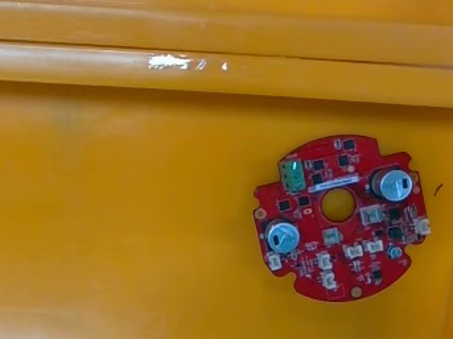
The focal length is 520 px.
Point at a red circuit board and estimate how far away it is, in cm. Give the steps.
Location: (370, 251)
Edge pixels: (257, 235), (423, 201)
Size in pixels = sqrt((423 - 257)^2 + (235 - 201)^2) = 169 px
Actual size: about 9.1 cm
Distance from the camera = focal length * actual size / size in pixels = 520 * 9.1 / 169 = 28.0 cm
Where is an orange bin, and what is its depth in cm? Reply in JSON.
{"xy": [83, 81], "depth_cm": 21.0}
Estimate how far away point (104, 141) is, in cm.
27.9
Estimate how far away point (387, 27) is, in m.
0.201
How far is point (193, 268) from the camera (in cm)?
29.9
